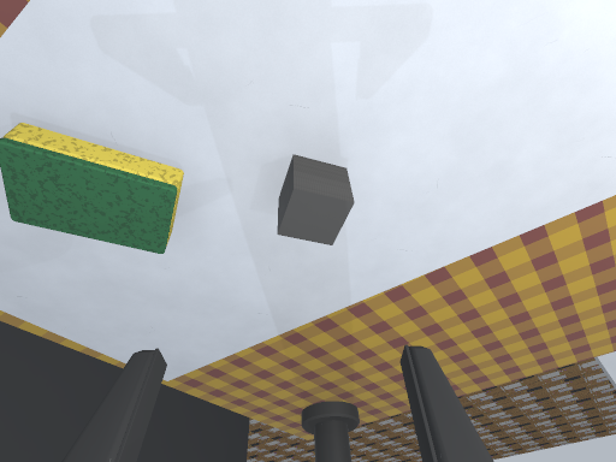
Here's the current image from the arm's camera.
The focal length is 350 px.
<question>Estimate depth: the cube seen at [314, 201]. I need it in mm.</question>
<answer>214</answer>
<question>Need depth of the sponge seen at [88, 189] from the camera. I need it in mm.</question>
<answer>217</answer>
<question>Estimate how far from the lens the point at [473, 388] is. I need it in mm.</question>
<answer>511</answer>
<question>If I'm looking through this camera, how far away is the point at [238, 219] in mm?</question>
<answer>272</answer>
